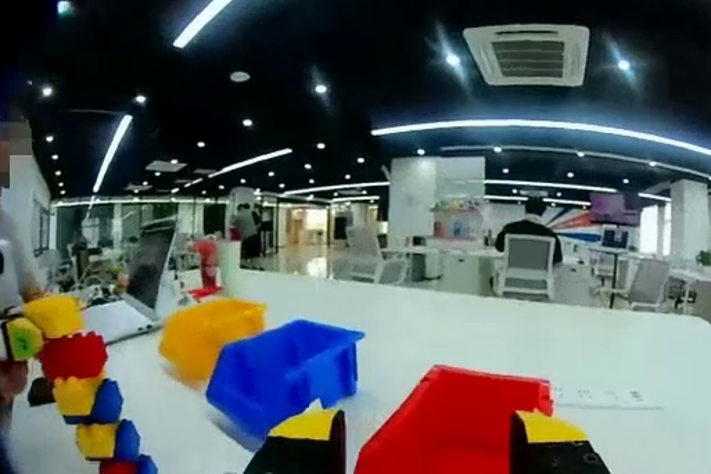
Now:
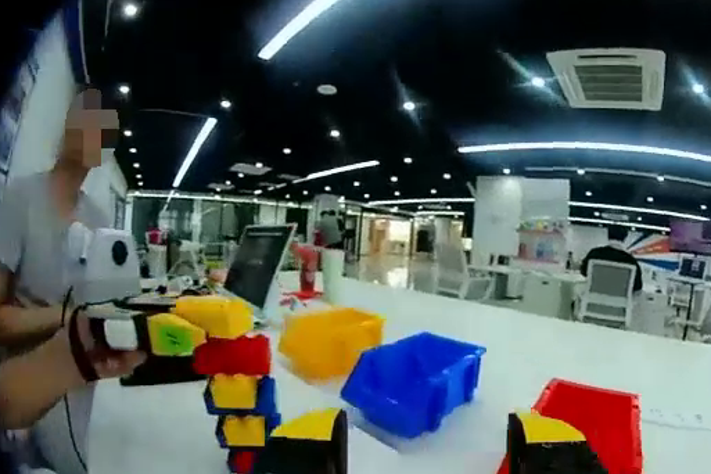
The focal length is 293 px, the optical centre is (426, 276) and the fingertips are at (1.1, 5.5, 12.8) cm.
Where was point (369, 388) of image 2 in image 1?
[233, 385]
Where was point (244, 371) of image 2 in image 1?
[79, 373]
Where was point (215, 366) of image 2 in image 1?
[54, 370]
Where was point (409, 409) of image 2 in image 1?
[268, 406]
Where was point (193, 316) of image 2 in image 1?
[36, 318]
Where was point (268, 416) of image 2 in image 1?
[116, 423]
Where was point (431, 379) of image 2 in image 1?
[291, 371]
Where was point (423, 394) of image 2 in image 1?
[282, 388]
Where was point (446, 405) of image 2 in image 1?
[311, 399]
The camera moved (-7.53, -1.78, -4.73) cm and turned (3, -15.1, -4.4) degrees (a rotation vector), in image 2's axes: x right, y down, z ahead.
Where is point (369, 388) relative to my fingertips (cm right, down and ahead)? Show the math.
Match in image 1: (233, 385)
Lens distortion: too large to triangulate
Depth ≈ 32.4 cm
Right of the camera ≈ -6.8 cm
Down from the camera ≈ 13.2 cm
Offset = (right, down, depth) - fingertips = (-6.8, 13.2, 32.4) - (1.1, 5.5, 12.8) = (-7.9, 7.7, 19.6) cm
Between the fingers? no
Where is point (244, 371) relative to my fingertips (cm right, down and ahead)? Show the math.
Match in image 1: (79, 373)
Lens distortion: too large to triangulate
Depth ≈ 18.0 cm
Right of the camera ≈ -13.6 cm
Down from the camera ≈ 7.1 cm
Offset = (right, down, depth) - fingertips = (-13.6, 7.1, 18.0) - (1.1, 5.5, 12.8) = (-14.7, 1.6, 5.2) cm
Between the fingers? no
